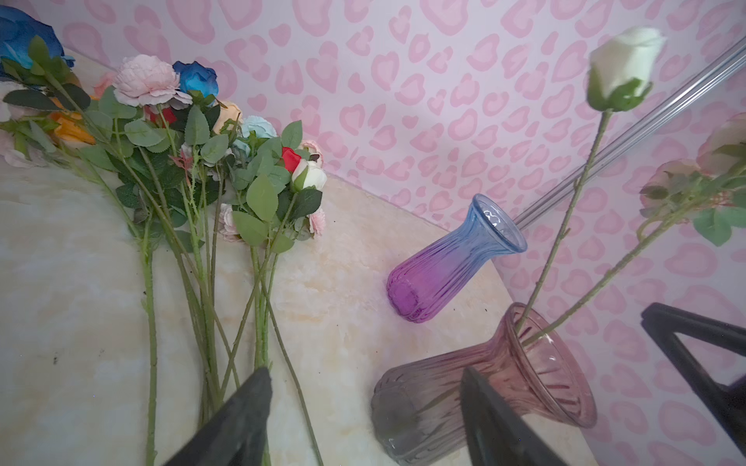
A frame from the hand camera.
Suppose the pink-grey vase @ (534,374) moved straight down the image without any sideways drift. Would it end up in the right half of the frame? -> yes
Would telling the robot to swing its gripper leftward in the camera frame send it toward it or away from it, with respect to the pink-grey vase? -> away from it
